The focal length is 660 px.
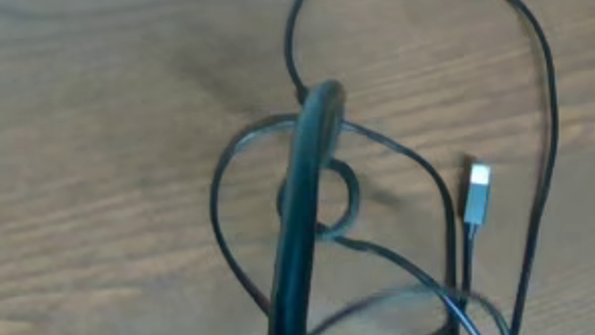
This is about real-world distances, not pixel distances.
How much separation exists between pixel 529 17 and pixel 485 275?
0.20 metres

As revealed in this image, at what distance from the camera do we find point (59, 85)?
1.556ft

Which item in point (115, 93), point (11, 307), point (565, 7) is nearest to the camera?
point (11, 307)

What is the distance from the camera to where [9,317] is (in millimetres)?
427

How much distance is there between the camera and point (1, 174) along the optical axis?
45.3 centimetres

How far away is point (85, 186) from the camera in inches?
17.85

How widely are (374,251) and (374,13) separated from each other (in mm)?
183

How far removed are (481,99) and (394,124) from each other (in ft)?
0.22

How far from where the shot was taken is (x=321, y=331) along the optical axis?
433 millimetres

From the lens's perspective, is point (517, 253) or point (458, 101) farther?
point (458, 101)

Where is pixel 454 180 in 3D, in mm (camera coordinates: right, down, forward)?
(110, 9, 465)

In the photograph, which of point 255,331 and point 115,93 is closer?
point 255,331

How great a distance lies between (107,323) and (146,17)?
0.744 ft

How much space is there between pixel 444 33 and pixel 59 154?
29.8 centimetres

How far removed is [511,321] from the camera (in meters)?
0.44

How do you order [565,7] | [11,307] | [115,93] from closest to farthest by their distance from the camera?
[11,307]
[115,93]
[565,7]

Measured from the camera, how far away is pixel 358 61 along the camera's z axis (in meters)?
0.49

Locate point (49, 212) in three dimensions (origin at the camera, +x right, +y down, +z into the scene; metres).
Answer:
(-0.171, 0.031, 0.447)

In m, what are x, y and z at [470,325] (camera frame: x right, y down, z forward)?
(0.112, 0.103, 0.434)

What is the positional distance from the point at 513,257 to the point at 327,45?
0.20m

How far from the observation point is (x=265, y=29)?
1.619ft

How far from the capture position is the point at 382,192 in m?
0.46

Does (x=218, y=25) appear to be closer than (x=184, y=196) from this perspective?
No
